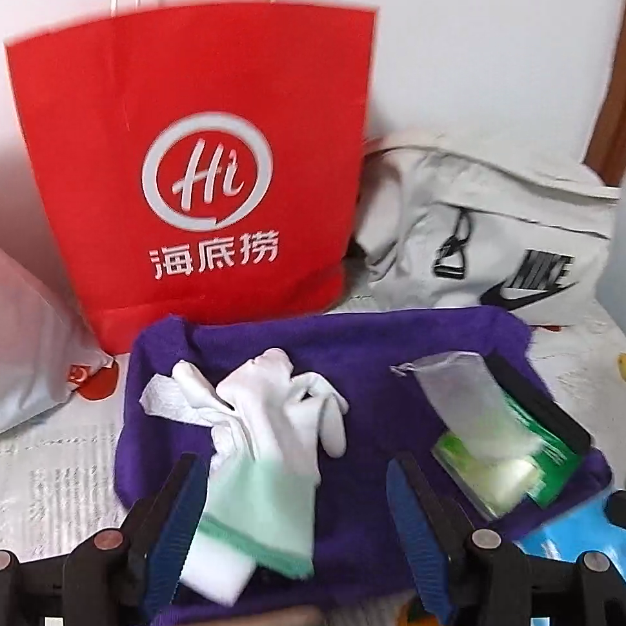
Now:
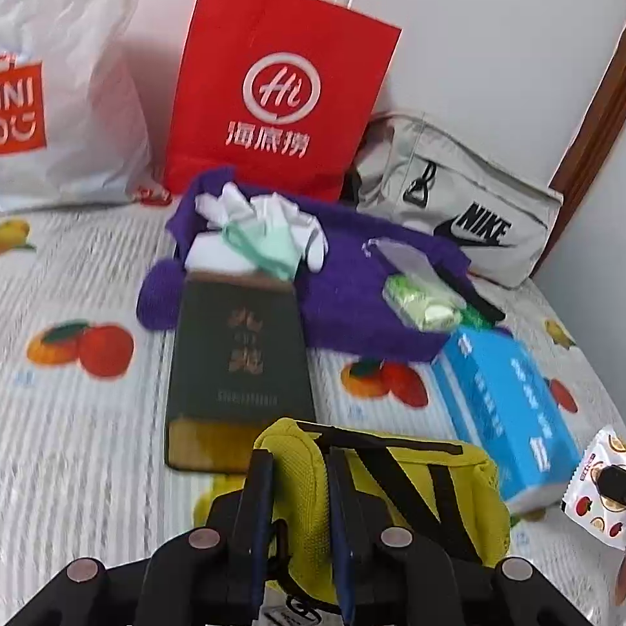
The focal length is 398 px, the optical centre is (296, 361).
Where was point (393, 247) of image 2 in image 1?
[435, 371]
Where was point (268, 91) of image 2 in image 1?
[187, 187]
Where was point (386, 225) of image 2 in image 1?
[417, 317]
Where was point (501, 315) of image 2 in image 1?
[586, 437]
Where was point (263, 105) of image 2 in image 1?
[188, 210]
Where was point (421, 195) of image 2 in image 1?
[457, 262]
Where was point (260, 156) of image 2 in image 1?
[213, 278]
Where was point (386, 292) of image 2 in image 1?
[438, 455]
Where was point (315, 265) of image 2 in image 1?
[335, 448]
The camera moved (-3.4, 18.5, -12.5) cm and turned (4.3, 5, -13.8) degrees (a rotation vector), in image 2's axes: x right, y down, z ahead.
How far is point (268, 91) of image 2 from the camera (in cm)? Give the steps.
Same point in image 1: (187, 187)
Lens distortion: too large to triangulate
Estimated depth ≈ 36.4 cm
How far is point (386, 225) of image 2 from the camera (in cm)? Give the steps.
Same point in image 1: (417, 317)
Lens distortion: too large to triangulate
Estimated depth ≈ 47.7 cm
